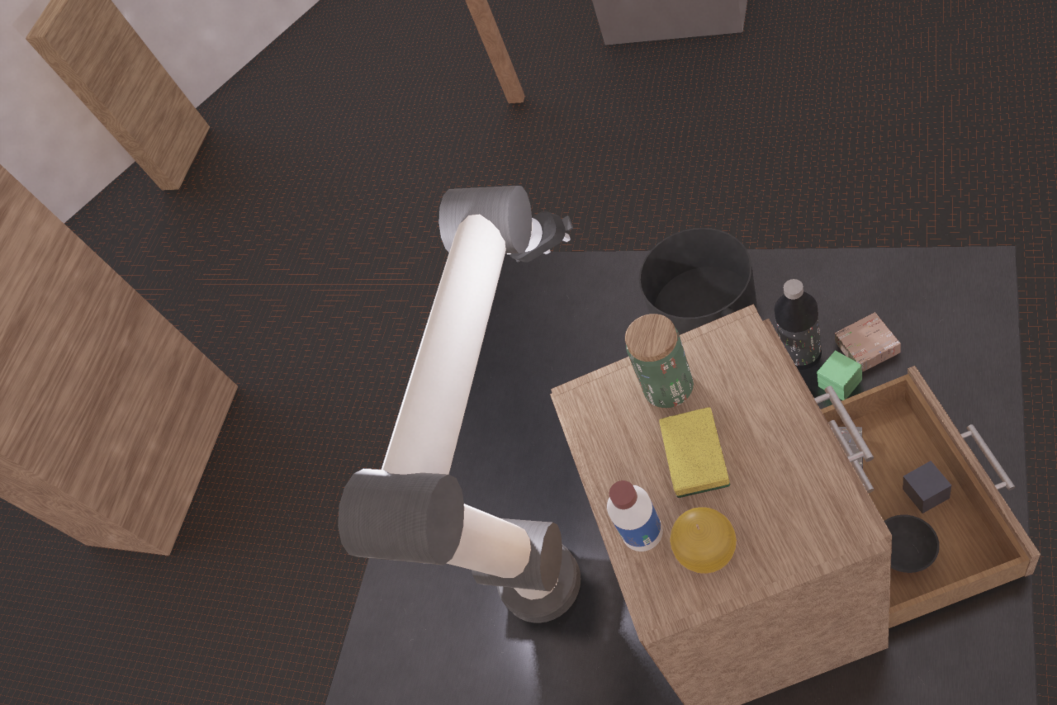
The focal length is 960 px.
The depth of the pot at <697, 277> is 1.84m.
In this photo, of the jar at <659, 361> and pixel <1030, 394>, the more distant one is pixel <1030, 394>.
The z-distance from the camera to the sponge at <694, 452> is 1.19m.
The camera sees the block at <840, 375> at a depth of 1.59m.
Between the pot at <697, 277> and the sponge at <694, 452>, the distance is 0.72m.
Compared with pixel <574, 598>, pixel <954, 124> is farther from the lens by 1.47m.
